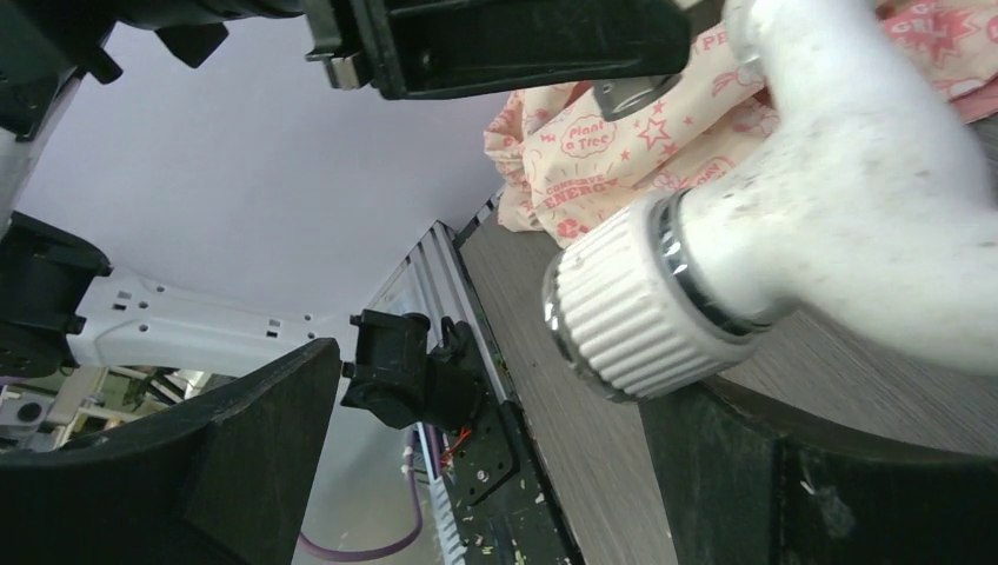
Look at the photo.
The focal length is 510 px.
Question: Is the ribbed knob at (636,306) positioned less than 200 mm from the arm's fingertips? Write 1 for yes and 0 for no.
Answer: 1

